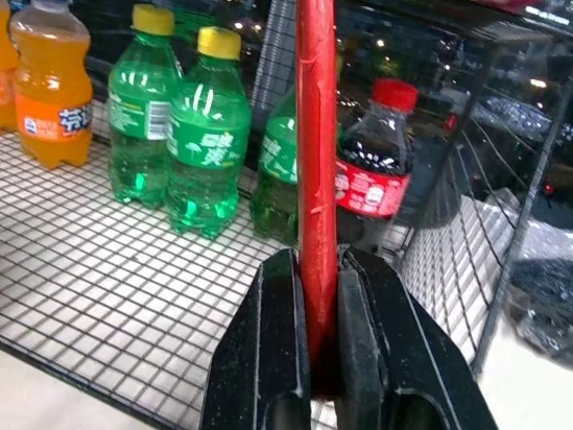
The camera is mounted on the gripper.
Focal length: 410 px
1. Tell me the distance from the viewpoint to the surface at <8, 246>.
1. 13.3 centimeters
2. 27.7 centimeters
2. 27.7 centimeters
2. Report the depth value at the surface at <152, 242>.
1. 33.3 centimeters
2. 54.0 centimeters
1. 33.3 centimeters
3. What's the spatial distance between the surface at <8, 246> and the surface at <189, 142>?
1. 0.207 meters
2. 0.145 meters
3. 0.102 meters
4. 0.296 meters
2. 0.145 meters
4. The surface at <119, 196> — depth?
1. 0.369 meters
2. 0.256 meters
1. 0.369 meters
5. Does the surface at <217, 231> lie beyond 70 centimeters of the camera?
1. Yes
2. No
2. No
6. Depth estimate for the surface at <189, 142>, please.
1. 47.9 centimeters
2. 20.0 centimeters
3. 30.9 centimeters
3. 30.9 centimeters
